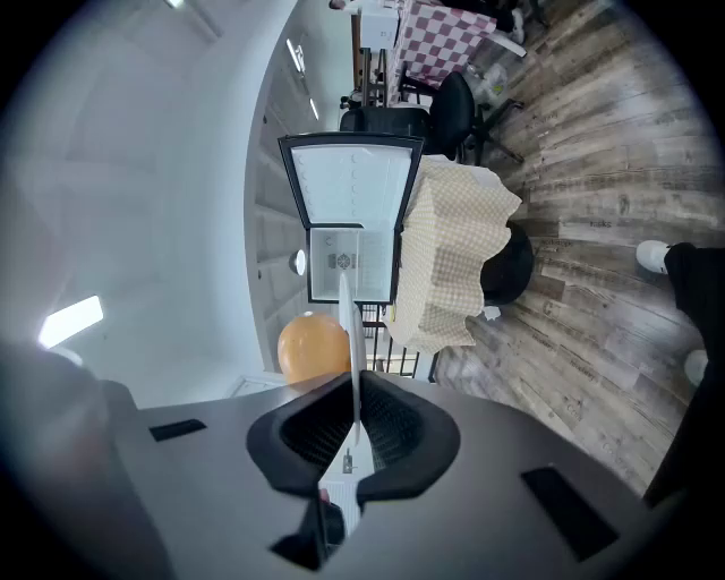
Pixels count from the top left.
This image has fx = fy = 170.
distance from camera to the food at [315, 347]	122 millimetres
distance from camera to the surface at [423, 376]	2005 millimetres
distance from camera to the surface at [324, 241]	1078 millimetres
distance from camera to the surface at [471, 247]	509 millimetres
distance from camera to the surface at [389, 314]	1083 millimetres
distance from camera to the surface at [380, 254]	963 millimetres
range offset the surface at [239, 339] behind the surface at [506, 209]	1409 millimetres
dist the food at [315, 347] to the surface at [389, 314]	992 millimetres
